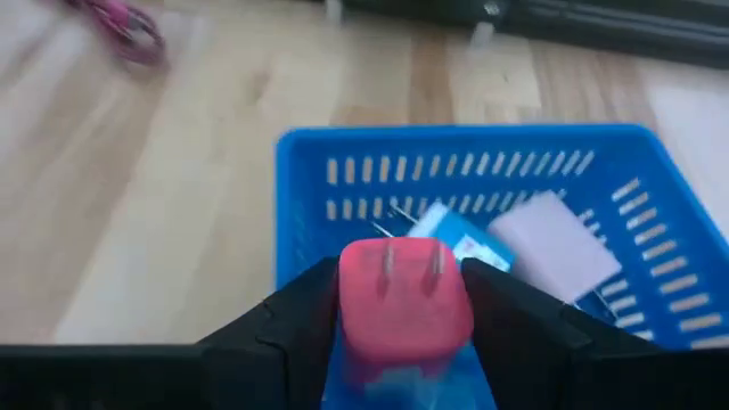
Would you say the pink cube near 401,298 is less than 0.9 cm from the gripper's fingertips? nope
